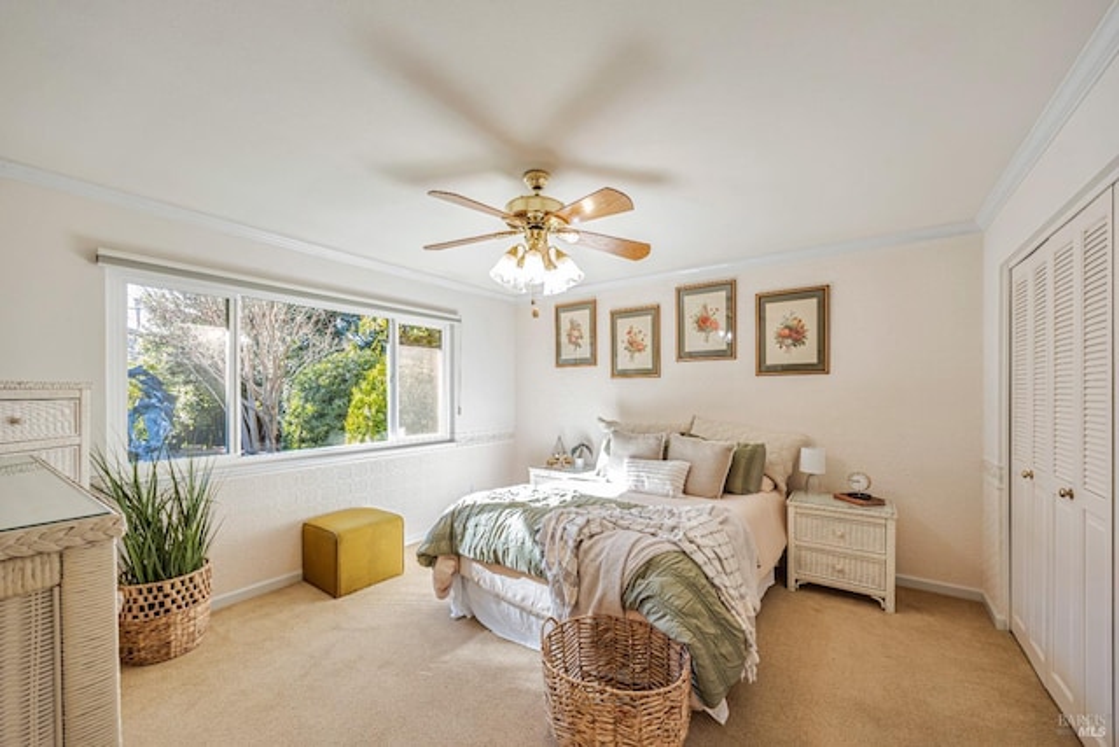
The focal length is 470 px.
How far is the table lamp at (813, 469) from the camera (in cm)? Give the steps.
Edges: (805, 446), (807, 492)
Physical size: about 31.2 cm
Size in pixels = sqrt((807 - 805)^2 + (492 - 446)^2) = 46 px
Depth = focal length * physical size / size in pixels = 470 * 31.2 / 46 = 318.8 cm
